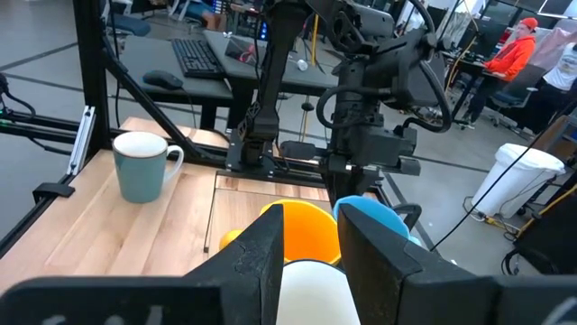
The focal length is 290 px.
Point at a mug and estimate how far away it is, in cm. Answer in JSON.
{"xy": [141, 148], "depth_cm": 54.1}
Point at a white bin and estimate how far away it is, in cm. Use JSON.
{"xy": [537, 166], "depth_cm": 220.4}
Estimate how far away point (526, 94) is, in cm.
417.4
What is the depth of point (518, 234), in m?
2.190
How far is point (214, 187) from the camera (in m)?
0.684
